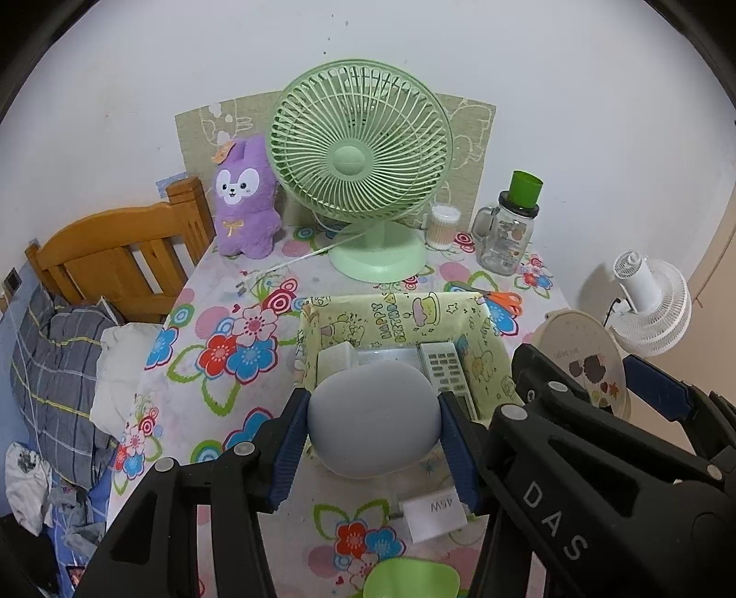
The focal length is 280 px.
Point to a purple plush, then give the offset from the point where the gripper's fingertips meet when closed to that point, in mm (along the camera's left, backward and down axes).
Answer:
(246, 198), offset (207, -275, -240)

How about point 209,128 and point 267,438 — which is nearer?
point 267,438

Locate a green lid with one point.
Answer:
[412,577]

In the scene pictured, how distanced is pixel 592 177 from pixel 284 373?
0.724 metres

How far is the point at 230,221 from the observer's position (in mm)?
422

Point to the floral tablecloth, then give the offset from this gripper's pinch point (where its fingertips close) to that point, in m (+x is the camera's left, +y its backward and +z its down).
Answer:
(221, 322), offset (0.224, -0.252, -0.034)

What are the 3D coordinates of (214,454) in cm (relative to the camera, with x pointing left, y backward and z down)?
(17.8, -26.0, 15.1)

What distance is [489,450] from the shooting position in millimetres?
62

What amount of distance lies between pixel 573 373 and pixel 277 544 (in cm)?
28.9

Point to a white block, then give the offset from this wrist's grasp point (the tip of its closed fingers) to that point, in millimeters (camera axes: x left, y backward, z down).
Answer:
(435, 511), offset (-60, -85, 141)

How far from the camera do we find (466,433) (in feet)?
0.264

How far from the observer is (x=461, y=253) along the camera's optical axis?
509 millimetres

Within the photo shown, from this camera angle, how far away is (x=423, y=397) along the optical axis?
0.343 feet

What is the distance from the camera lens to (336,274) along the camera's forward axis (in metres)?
0.455

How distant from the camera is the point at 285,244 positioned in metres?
0.509

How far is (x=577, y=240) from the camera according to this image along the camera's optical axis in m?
0.563

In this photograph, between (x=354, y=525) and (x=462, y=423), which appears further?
(x=354, y=525)

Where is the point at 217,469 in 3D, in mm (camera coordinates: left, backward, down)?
(42, -60, 40)

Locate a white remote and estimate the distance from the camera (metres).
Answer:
(444,366), 0.316 metres

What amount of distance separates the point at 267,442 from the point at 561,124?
64.5 cm

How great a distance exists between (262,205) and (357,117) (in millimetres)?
265

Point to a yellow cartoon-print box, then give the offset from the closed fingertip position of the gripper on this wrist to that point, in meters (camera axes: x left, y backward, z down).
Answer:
(391, 313), offset (-0.022, -0.173, -0.044)

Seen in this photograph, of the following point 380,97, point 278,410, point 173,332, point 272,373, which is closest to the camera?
point 380,97
